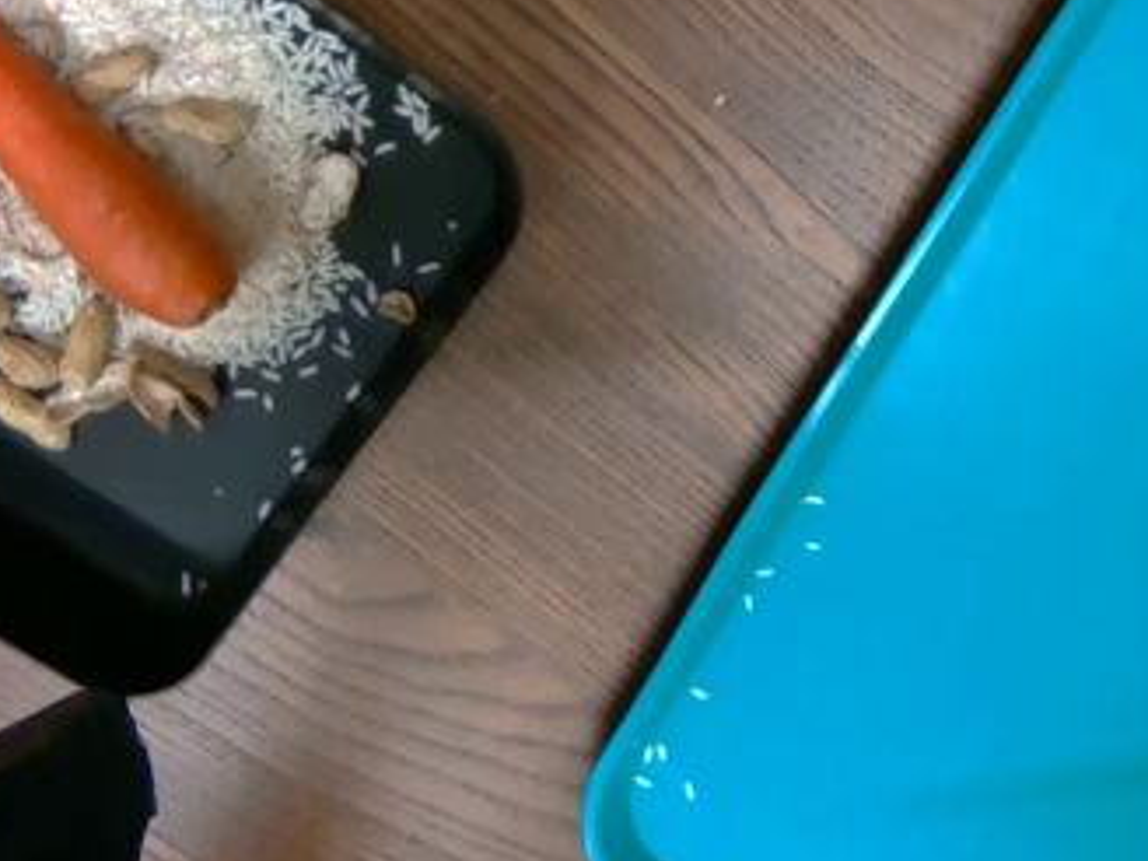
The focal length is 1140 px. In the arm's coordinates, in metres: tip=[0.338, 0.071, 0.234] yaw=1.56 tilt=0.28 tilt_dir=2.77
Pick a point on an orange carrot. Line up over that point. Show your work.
Orange carrot: at (22, 106)
Where the gripper would land: (606, 306)
Offset right in the image ≈ -0.144 m
Offset up in the image ≈ 0.055 m
Image right, in the arm's axes = (cos(yaw), sin(yaw)) = (cos(1.56), sin(1.56)) = (0.011, 1.000)
Image up, in the arm's axes = (-sin(yaw), cos(yaw)) = (-1.000, 0.011)
Move = offset right × image right + offset up × image up = -0.144 × (0.011, 1.000) + 0.055 × (-1.000, 0.011) = (-0.057, -0.143) m
Goal = tip + move = (0.338, 0.071) + (-0.057, -0.143) = (0.281, -0.072) m
Distance to move = √((-0.057)² + (-0.143)²) = 0.154 m
Lined up before moving (within 0.02 m)? 0.154 ≥ 0.02, so no
